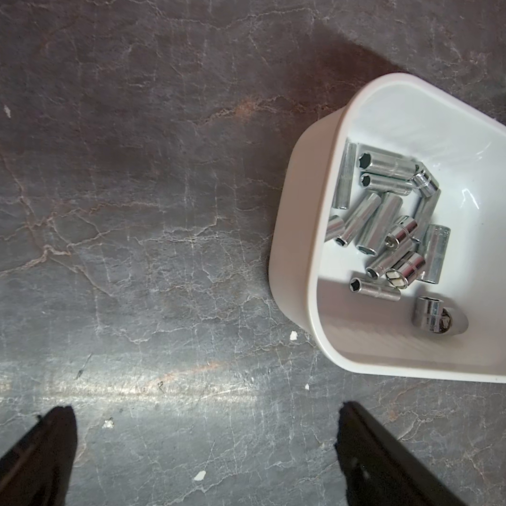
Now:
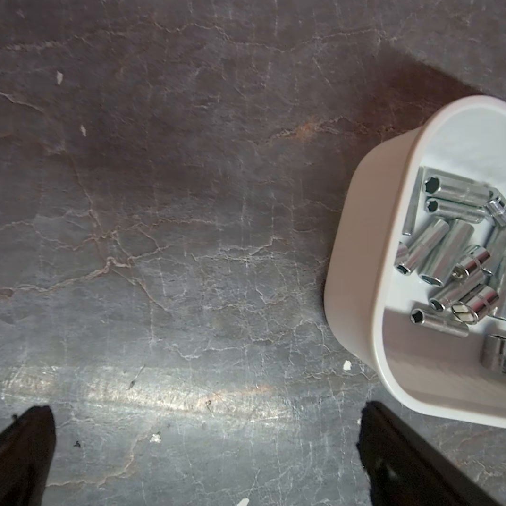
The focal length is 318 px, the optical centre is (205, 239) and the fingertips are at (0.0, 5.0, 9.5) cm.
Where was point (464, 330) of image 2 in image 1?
[397, 294]
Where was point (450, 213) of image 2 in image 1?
[382, 187]
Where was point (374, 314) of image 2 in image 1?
[308, 288]
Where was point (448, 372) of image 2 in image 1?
[384, 334]
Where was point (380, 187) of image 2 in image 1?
[312, 163]
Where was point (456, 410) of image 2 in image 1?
[392, 368]
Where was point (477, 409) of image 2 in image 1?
[410, 364]
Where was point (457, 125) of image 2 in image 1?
[382, 102]
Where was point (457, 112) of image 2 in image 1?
[378, 89]
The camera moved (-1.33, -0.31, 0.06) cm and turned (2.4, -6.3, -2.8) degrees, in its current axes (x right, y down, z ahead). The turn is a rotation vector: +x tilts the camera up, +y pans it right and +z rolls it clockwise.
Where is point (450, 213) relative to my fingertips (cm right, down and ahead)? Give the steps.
Same point in image 1: (382, 187)
Lens distortion: small
With the camera's turn undone = (382, 187) rotated by (-2.4, 6.3, 2.8) degrees = (432, 208)
Shift in x = 432 - 450 = -18 px
Pixels from centre = 432 - 205 = 227 px
Depth = (focal length × move right - pixels from centre × move ahead) / shift = (318 × (-1.33) - 227 × 0.06) / (-18) = (-422.94 - 13.62) / (-18) = -436.56 / (-18) = 24.3 cm
Right of the camera = (x - centre x) × depth / focal length = (450 - 205) × 24.3 / 318 = 18.7 cm
Down from the camera = (y - centre y) × depth / focal length = (213 - 239) × 24.3 / 318 = -2.0 cm
Offset = (right, down, depth) - fingertips = (18.7, -2.0, 24.3) - (0.0, 5.0, 9.5) = (18.7, -7.0, 14.8) cm
Between the fingers? no
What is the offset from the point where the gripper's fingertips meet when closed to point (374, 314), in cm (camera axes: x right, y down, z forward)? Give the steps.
Same point in image 1: (308, 288)
Lens distortion: small
With the camera's turn undone = (308, 288) rotated by (-2.4, 6.3, 2.8) degrees = (346, 310)
Shift in x = 346 - 374 = -28 px
Pixels from centre = 346 - 205 = 141 px
Depth = (focal length × move right - pixels from centre × move ahead) / shift = (318 × (-1.33) - 141 × 0.06) / (-28) = (-422.94 - 8.46) / (-28) = -431.4 / (-28) = 15.4 cm
Right of the camera ≈ 8.2 cm
Down from the camera ≈ 3.4 cm
Offset = (right, down, depth) - fingertips = (8.2, 3.4, 15.4) - (0.0, 5.0, 9.5) = (8.2, -1.6, 5.9) cm
Between the fingers? no
